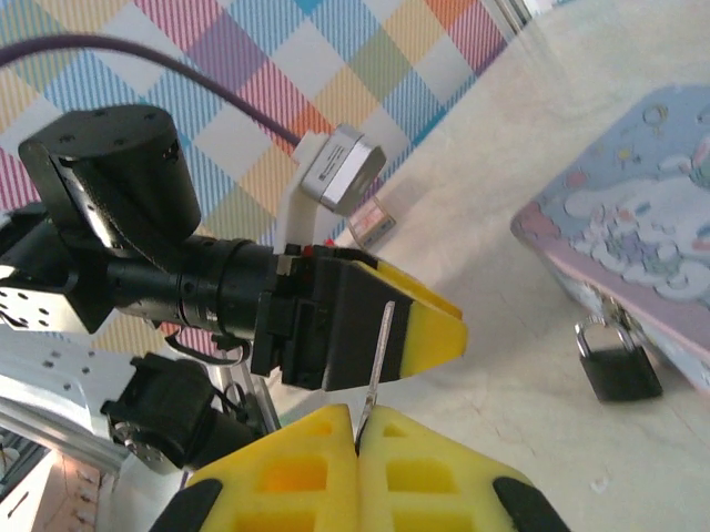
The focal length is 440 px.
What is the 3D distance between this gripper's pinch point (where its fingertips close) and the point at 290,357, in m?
0.11

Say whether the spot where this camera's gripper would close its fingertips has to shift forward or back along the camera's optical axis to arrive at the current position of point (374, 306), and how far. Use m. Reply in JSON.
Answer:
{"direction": "forward", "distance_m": 0.098}

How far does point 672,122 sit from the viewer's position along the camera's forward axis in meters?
0.24

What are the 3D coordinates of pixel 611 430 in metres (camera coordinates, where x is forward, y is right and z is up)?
(0.235, 0.142, -0.089)

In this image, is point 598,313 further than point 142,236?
Yes

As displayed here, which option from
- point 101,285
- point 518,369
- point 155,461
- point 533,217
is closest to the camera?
point 101,285

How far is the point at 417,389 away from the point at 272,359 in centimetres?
18.4

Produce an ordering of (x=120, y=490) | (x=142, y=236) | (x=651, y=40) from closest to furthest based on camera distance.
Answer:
(x=142, y=236) → (x=651, y=40) → (x=120, y=490)

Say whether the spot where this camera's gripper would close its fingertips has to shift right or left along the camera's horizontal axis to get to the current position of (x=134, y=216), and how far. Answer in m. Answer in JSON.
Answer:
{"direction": "left", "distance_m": 0.103}

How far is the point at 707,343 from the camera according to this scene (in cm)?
16.0

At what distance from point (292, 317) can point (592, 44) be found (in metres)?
0.54

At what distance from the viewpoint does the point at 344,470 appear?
0.07 meters

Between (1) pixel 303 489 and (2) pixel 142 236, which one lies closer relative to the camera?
(1) pixel 303 489

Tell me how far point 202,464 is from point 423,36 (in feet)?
2.35

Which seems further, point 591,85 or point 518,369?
point 591,85

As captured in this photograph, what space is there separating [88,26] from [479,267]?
0.59m

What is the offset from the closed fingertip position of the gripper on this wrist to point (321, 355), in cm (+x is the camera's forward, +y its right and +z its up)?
(10.9, -1.5, -0.5)

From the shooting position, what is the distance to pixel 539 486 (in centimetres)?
24.2

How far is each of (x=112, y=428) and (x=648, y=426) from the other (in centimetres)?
38.7

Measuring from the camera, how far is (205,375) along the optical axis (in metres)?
0.42

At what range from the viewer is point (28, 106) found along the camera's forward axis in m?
0.57

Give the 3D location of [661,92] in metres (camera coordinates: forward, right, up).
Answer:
(0.264, 0.191, 0.107)

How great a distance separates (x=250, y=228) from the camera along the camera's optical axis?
713 mm

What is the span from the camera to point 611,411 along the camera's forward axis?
0.24 meters

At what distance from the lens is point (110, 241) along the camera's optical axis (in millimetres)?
214

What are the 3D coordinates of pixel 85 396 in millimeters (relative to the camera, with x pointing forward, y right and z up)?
(363, -222, -108)

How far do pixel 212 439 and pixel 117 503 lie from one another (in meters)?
0.35
